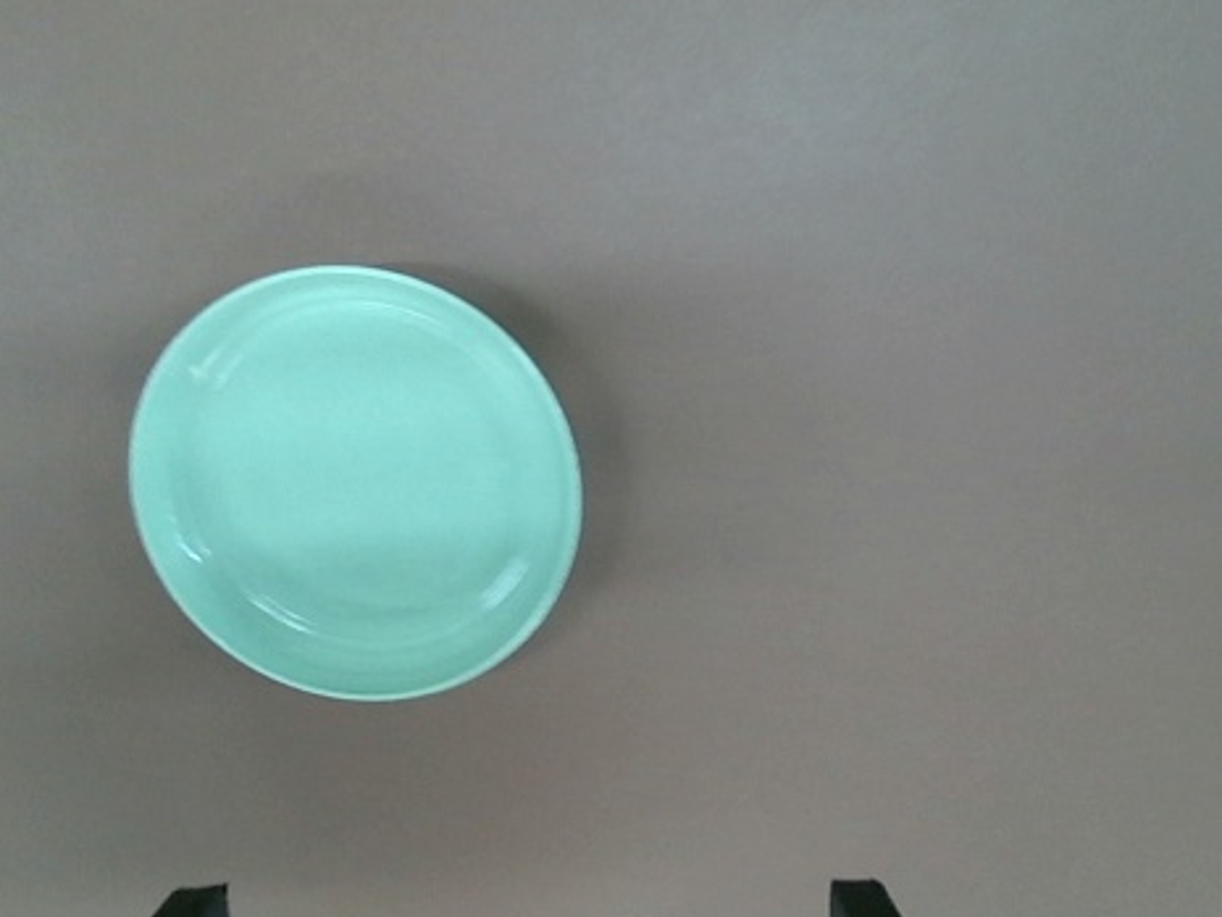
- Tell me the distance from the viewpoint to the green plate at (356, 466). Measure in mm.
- 467 mm
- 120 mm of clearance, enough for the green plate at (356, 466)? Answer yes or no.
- no
